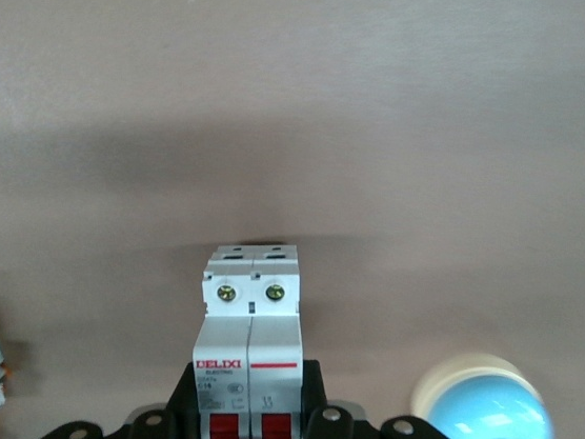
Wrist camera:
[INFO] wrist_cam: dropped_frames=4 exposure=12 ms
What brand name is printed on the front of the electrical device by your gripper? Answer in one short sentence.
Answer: It is printed with the name DELIXI.
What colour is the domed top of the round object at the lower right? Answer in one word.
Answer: Blue
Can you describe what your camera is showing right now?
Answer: I'm looking at a plain greyish-beige surface with soft shadows across it. Near the bottom, a two-part electrical device sits by my black gripper, and a round object with a pale rim and a domed top is off to the right. A small part of something else just shows at the left edge.
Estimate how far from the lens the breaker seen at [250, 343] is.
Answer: 0.133 m
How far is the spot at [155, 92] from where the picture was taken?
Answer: 0.180 m
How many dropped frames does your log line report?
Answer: 4 frames
